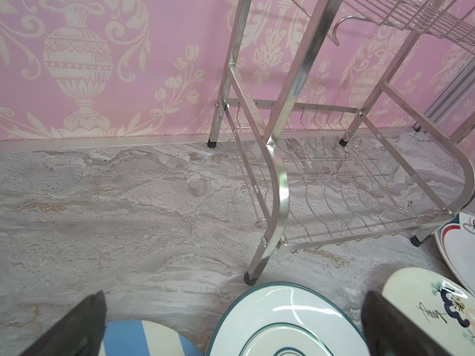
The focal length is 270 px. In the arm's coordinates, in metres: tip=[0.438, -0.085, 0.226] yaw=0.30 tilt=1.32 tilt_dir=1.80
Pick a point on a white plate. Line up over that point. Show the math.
White plate: pixel (284, 342)
Going straight down, the gripper lands: below the picture
Offset right in the picture ≈ 0.115 m
Offset up in the picture ≈ 0.051 m
Picture right, in the arm's axes = (cos(yaw), sin(yaw)) = (cos(0.30), sin(0.30)) = (0.955, 0.296)
Picture up, in the arm's axes = (-sin(yaw), cos(yaw)) = (-0.296, 0.955)
Move = offset right × picture right + offset up × picture up = 0.115 × (0.955, 0.296) + 0.051 × (-0.296, 0.955) = (0.095, 0.083) m
Goal = tip + move = (0.438, -0.085) + (0.095, 0.083) = (0.533, -0.002) m
Distance to move = √(0.095² + 0.083²) = 0.126 m
Lined up before moving (within 0.02 m)? 0.126 ≥ 0.02, so no
